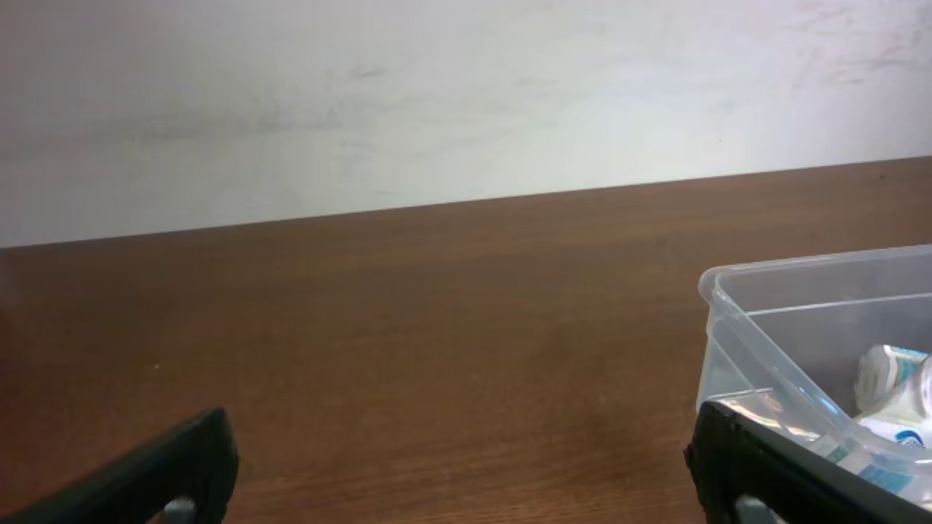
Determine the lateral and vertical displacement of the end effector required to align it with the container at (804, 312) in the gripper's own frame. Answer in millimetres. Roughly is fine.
You'd move 203mm to the right and 79mm down.
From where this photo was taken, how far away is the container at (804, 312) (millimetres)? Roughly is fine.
The container sits about 282mm away.
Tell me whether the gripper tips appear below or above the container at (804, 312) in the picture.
The gripper tips appear below the container at (804, 312) in the picture.
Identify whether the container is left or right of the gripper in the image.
I'd say right.
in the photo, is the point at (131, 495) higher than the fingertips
No.
